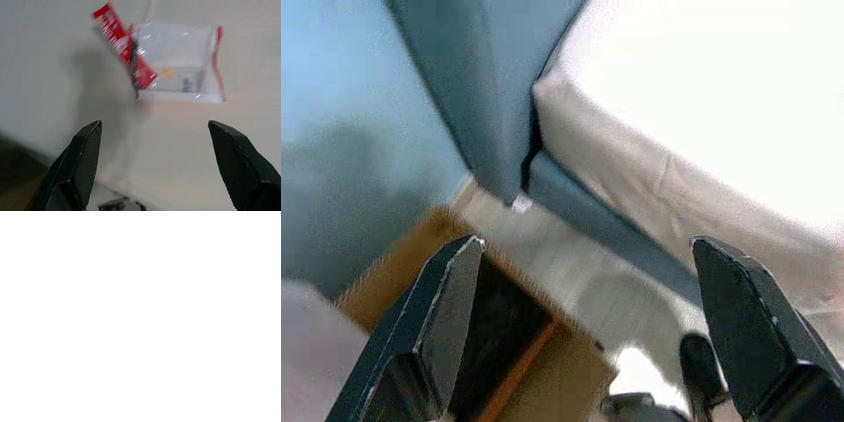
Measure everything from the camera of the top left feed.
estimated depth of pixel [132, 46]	8.8 in
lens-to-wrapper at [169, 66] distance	8.8 in
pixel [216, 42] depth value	8.9 in
